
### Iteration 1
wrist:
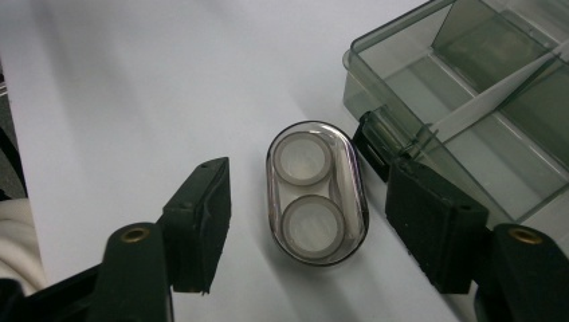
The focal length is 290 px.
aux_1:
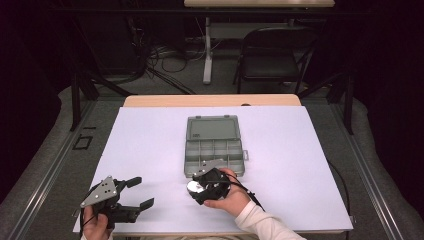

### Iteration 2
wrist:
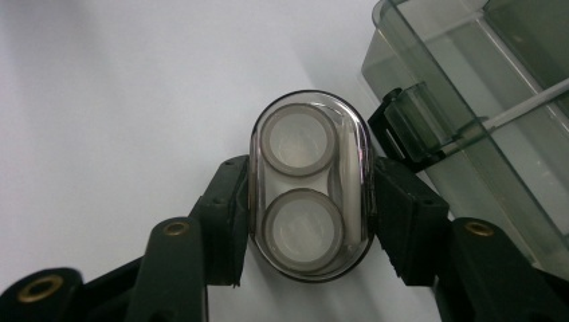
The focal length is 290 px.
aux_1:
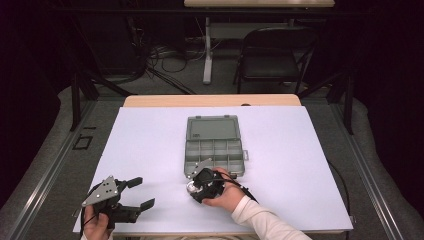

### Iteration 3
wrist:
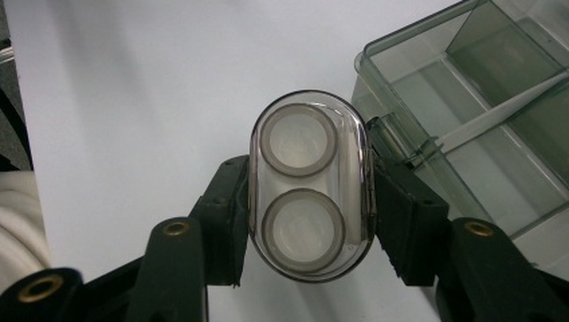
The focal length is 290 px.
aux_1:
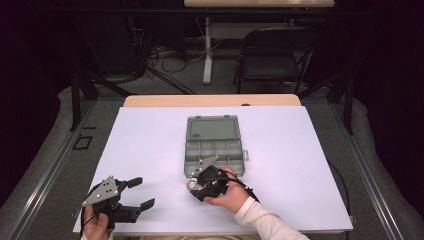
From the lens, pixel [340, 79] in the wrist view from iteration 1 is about 6.5 inches away.
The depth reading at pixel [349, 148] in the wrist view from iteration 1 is 5.1 inches.
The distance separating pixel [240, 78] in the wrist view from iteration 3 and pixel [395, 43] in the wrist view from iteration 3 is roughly 3.3 inches.
